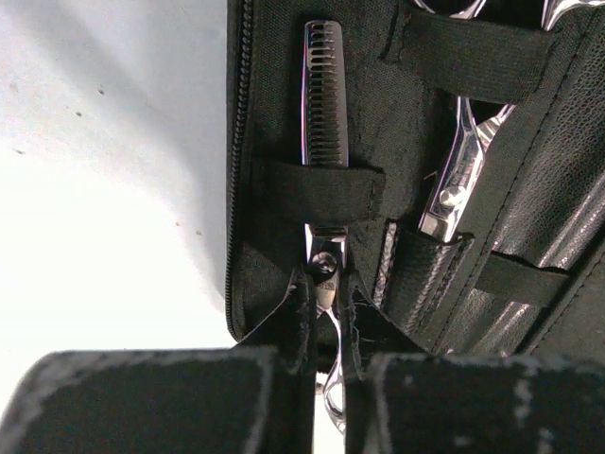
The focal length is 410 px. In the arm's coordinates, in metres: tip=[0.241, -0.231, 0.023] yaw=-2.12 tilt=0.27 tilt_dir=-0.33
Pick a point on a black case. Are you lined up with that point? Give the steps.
Black case: at (584, 270)
Going straight down, the gripper lands at: (334, 271)
Offset right in the image ≈ 0.086 m
Offset up in the image ≈ 0.008 m
Image right, in the arm's axes = (cos(yaw), sin(yaw)) = (cos(-2.12), sin(-2.12)) = (-0.522, -0.853)
Image up, in the arm's axes = (-sin(yaw), cos(yaw)) = (0.853, -0.522)
Move = offset right × image right + offset up × image up = 0.086 × (-0.522, -0.853) + 0.008 × (0.853, -0.522) = (-0.038, -0.078) m
Target = tip + move = (0.241, -0.231) + (-0.038, -0.078) = (0.203, -0.309) m
Length of the move = √((-0.038)² + (-0.078)²) = 0.087 m
Lined up (within 0.02 m)? 0.087 ≥ 0.02, so no
